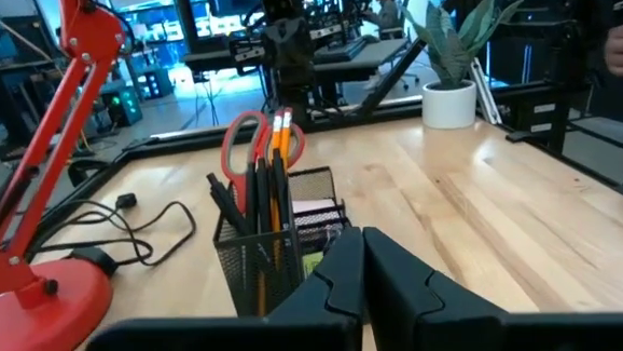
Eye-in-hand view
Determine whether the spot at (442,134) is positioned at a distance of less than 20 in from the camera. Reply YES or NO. NO
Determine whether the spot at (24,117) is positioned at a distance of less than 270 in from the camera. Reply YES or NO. YES
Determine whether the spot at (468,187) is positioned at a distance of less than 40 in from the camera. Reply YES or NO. YES
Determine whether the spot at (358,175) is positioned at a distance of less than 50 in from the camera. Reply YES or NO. YES
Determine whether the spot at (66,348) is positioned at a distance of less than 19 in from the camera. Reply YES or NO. YES
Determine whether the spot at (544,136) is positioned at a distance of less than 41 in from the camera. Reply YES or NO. YES
